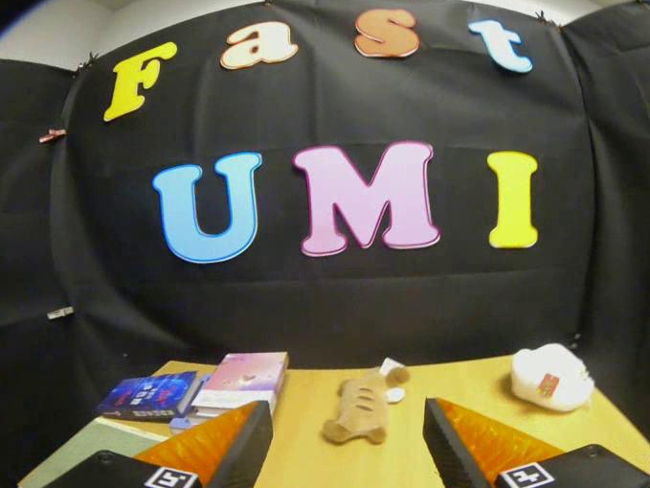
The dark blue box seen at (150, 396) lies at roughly 21 in from the camera.
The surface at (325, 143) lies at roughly 31 in from the camera.
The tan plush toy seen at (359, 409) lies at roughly 19 in from the camera.
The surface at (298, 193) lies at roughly 31 in from the camera.
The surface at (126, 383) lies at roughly 24 in from the camera.
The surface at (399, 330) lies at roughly 31 in from the camera.
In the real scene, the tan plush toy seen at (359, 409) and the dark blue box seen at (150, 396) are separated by 18 in, point to point.
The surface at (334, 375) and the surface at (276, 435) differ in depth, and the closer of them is the surface at (276, 435).
